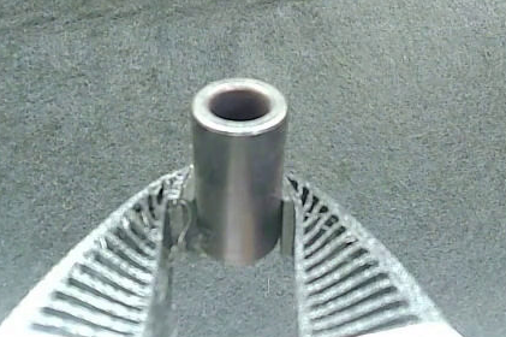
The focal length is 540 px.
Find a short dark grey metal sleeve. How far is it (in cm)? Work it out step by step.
Position in the image: (239, 114)
Edge pixels: (239, 80), (239, 264)
Size in the image = 264 − 80 = 184 px
Actual size ≈ 4.0 cm
Depth = focal length × actual size ÷ size in the image = 540 × 4.0 ÷ 184 = 11.7 cm
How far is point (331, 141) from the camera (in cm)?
22.5
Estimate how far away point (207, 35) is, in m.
0.24
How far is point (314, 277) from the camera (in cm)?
9.5
